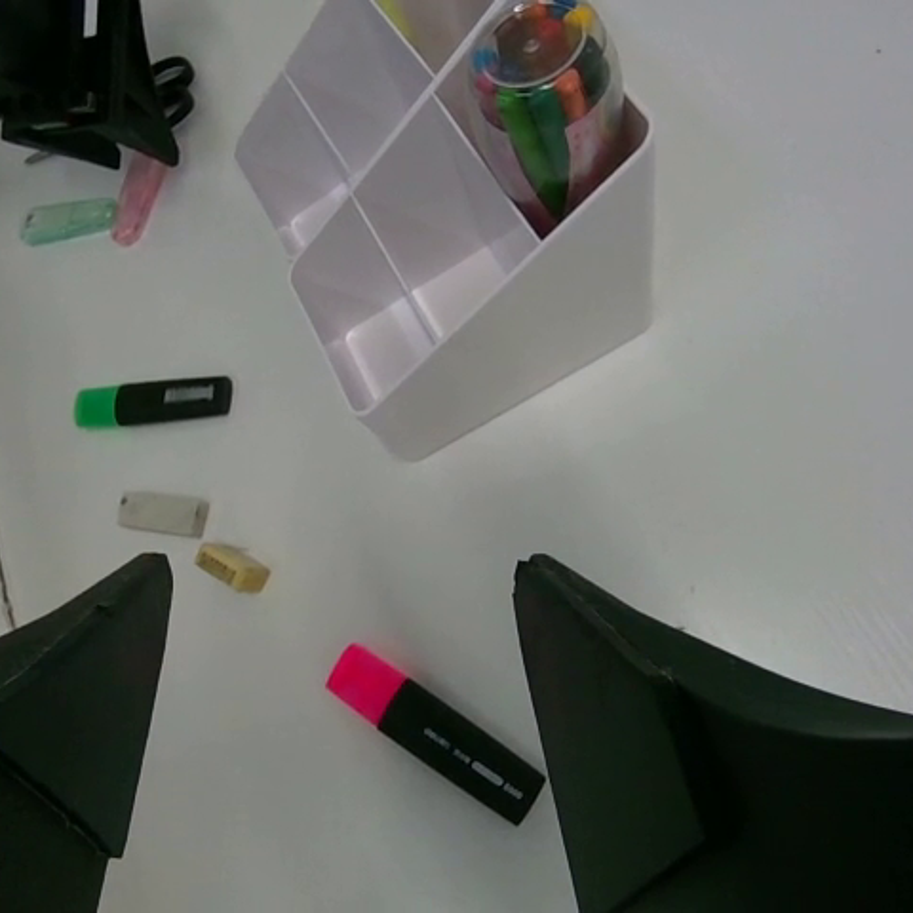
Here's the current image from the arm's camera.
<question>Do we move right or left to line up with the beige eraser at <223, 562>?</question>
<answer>Left</answer>
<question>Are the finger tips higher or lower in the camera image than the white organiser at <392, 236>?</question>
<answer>Lower</answer>
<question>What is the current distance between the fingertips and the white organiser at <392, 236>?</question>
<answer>26 centimetres</answer>
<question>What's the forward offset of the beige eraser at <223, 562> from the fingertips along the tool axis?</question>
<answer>13 centimetres</answer>
